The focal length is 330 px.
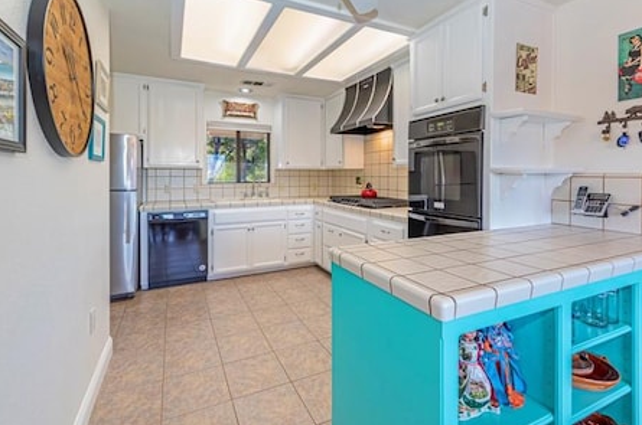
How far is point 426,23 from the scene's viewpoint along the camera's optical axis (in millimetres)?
2292

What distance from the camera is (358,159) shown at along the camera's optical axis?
436 centimetres

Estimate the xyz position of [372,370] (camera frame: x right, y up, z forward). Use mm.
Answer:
(175, -538, 1213)

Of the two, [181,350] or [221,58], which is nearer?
[181,350]

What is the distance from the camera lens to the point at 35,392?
109cm

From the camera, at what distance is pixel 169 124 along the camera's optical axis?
141 inches

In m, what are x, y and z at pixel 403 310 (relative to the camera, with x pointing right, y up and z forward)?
(0.24, -0.29, 1.05)

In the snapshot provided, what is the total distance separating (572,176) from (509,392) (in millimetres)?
1514

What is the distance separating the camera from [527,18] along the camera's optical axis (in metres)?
1.99

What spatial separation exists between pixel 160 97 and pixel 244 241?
1858mm

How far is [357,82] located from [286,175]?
166 centimetres

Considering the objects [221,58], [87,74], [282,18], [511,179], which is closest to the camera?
[87,74]

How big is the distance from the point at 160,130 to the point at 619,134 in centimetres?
386

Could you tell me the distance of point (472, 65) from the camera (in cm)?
201

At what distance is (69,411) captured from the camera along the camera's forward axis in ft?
4.69

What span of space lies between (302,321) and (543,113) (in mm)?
2171

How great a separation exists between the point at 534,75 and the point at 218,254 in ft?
10.5

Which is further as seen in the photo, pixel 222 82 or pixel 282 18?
pixel 222 82

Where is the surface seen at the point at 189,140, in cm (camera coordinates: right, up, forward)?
(-152, 85, 370)

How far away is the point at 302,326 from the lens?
266 centimetres

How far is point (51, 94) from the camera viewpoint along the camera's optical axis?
1.04 metres

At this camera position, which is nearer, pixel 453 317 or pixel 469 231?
pixel 453 317

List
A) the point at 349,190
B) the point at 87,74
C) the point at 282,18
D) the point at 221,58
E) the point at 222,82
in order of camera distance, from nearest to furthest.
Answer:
the point at 87,74, the point at 282,18, the point at 221,58, the point at 222,82, the point at 349,190
